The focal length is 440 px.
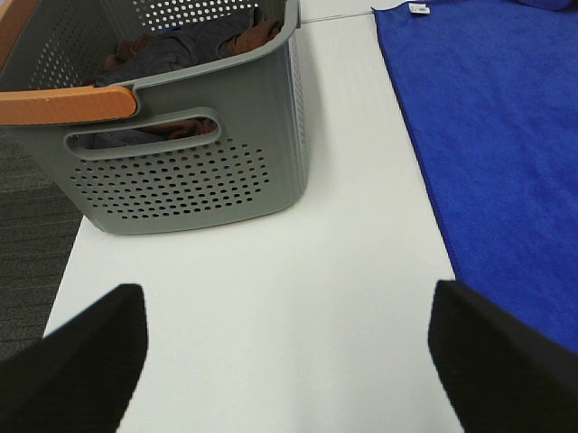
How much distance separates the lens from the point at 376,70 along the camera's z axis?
0.583m

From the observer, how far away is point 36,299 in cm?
124.1

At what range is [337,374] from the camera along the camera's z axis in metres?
0.347

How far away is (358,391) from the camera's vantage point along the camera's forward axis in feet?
1.108

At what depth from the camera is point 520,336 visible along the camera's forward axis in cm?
8.8

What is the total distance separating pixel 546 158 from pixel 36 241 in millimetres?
1392

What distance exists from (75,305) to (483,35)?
1.923 feet

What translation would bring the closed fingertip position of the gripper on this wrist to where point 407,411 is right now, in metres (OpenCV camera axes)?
(0.087, 0.124, 0.204)

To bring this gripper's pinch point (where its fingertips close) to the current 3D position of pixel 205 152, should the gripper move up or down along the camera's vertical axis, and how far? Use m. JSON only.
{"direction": "up", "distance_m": 0.068}

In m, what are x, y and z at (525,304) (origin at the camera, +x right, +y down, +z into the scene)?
(0.191, 0.087, 0.362)

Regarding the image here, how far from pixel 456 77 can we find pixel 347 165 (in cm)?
19.5

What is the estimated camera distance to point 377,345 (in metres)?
0.357

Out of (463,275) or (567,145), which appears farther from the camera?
(567,145)

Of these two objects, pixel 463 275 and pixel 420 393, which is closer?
pixel 420 393

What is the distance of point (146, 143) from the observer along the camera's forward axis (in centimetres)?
36.0

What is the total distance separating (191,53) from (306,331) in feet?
1.218

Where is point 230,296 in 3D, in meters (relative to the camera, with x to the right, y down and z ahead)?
(-0.051, 0.090, 0.402)

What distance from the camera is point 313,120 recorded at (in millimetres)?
538

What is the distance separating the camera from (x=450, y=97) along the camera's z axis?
0.527 metres

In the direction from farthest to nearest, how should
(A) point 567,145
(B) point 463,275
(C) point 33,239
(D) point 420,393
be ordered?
(C) point 33,239
(A) point 567,145
(B) point 463,275
(D) point 420,393

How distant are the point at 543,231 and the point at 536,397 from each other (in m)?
0.376

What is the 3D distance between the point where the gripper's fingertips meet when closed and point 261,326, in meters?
0.272

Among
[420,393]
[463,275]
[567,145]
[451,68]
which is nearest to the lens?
[420,393]

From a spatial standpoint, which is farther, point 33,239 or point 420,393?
point 33,239

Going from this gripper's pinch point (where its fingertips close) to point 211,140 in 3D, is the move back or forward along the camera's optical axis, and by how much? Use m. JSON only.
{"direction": "forward", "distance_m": 0.233}

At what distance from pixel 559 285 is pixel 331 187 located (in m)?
0.218

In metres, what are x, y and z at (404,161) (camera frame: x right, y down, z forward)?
(0.125, -0.037, 0.476)
